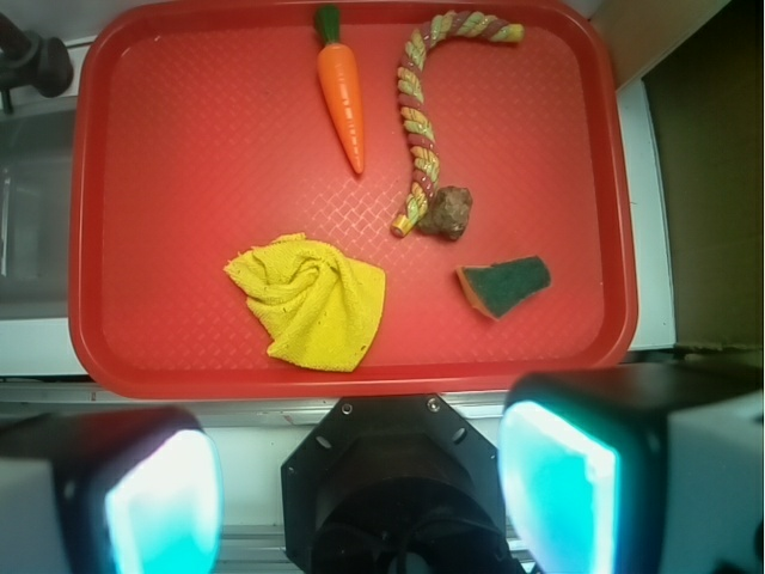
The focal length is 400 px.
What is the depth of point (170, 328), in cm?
28.6
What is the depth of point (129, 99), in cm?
29.8
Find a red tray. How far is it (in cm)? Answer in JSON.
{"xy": [214, 181], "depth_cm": 29.4}
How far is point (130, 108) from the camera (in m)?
0.298
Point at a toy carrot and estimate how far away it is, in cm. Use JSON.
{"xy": [340, 97], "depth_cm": 28.5}
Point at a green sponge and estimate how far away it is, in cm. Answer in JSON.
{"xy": [506, 287], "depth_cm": 26.4}
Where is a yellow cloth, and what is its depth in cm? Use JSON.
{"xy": [311, 299], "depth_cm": 26.9}
